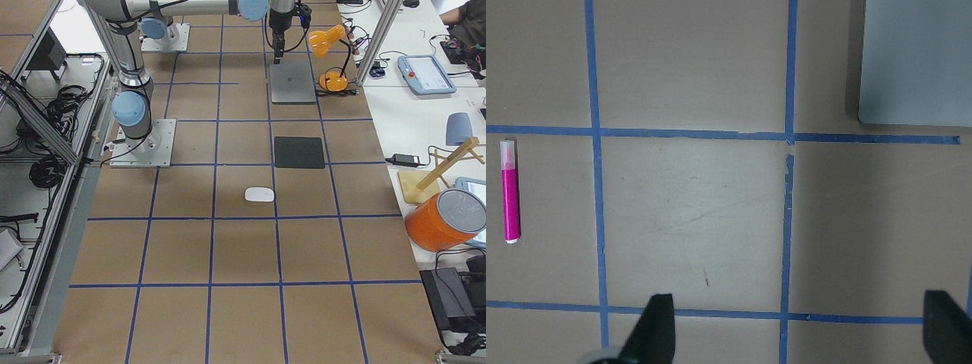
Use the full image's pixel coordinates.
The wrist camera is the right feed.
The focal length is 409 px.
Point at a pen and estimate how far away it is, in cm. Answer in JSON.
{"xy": [512, 203], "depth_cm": 51.9}
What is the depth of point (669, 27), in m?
0.48
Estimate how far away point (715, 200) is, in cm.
51.7
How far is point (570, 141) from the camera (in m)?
0.51
